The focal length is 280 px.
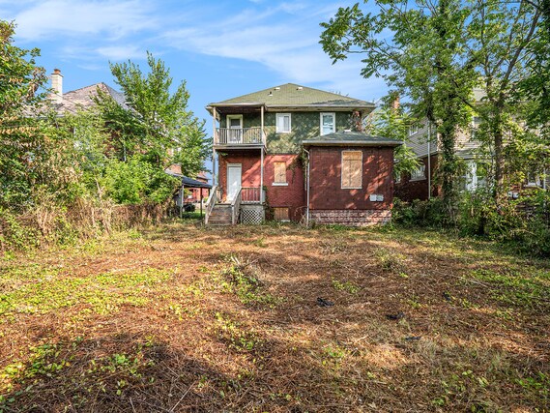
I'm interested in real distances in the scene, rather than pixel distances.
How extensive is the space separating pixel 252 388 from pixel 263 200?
14.6 metres

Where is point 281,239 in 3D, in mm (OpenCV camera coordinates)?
(269, 1177, 10117)

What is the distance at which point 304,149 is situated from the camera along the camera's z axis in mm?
15575

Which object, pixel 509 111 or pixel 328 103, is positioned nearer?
pixel 509 111

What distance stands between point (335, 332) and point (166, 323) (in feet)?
6.77

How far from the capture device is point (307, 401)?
225cm

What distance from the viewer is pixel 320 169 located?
1455cm

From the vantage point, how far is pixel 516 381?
2441 millimetres

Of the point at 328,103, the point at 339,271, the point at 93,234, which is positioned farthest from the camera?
the point at 328,103

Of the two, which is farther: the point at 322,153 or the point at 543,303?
the point at 322,153

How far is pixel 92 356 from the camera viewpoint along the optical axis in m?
2.80

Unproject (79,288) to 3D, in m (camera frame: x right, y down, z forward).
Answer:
(-3.23, 1.36, 4.84)

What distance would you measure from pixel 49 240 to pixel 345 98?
1705 cm

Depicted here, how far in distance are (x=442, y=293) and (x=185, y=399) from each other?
4276 millimetres

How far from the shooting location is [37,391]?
235 cm

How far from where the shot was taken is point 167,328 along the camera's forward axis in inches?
132

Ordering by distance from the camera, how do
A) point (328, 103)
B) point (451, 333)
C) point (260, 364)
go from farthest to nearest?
1. point (328, 103)
2. point (451, 333)
3. point (260, 364)

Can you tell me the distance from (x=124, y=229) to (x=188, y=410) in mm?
11080

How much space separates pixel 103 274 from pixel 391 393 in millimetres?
5500

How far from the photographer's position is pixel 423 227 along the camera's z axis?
13669 millimetres

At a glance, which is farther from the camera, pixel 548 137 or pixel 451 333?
pixel 548 137

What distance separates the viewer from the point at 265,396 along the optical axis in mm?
2331

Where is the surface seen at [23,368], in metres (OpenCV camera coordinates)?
(-2.27, 1.46, 2.67)
